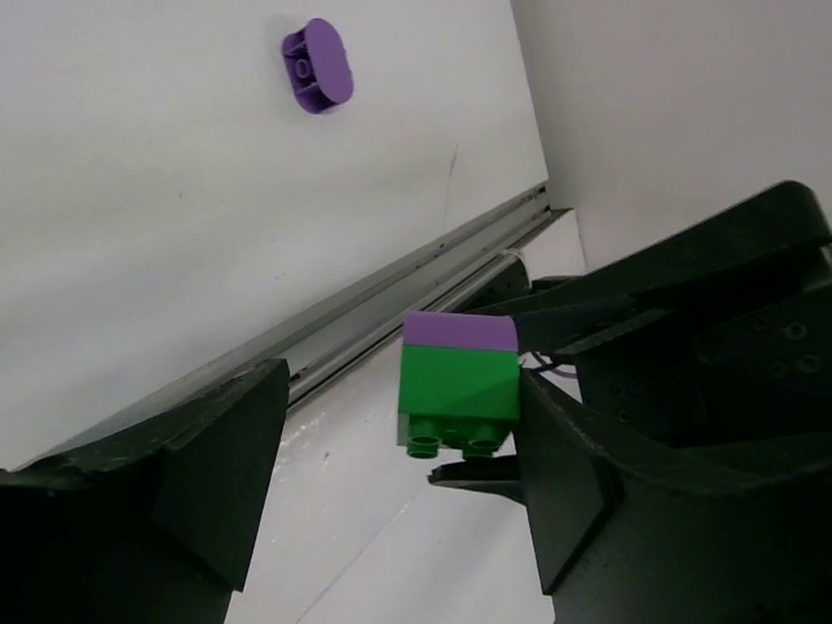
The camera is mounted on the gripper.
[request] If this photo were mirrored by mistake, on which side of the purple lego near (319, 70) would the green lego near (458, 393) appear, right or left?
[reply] left
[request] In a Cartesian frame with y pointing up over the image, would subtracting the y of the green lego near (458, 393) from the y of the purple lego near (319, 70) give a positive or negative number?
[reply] positive
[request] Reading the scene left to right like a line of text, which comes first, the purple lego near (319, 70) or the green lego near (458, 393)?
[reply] the purple lego
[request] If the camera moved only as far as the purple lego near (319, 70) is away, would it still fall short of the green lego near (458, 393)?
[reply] no
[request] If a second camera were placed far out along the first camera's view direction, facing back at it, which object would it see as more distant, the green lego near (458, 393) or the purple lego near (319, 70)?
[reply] the green lego
